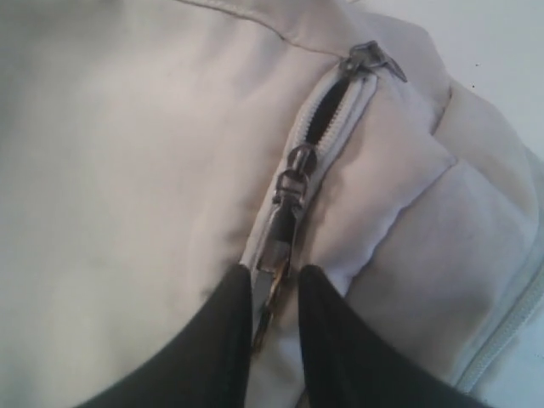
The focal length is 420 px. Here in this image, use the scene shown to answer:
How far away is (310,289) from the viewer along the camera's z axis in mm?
102

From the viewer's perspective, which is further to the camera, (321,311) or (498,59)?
(498,59)

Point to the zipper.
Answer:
[327,115]

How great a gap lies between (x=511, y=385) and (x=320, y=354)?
28.9cm

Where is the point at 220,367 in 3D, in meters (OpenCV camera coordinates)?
(-0.008, 0.030, 0.070)

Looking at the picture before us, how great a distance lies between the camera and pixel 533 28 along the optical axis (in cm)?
38.5

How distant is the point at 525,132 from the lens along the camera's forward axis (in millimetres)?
355

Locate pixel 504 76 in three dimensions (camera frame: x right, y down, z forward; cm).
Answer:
(20.3, -9.5, 36.9)

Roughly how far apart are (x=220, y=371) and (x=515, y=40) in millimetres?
419

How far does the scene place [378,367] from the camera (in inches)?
2.74

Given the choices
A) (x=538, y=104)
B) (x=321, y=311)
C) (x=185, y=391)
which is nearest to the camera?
(x=185, y=391)

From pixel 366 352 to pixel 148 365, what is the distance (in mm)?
37

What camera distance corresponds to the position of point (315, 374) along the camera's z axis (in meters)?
0.09

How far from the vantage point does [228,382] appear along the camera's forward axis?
2.72 inches

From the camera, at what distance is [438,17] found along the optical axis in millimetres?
383

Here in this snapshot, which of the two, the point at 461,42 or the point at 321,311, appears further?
the point at 461,42

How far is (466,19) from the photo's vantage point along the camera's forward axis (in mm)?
384

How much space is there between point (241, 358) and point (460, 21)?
0.39 m
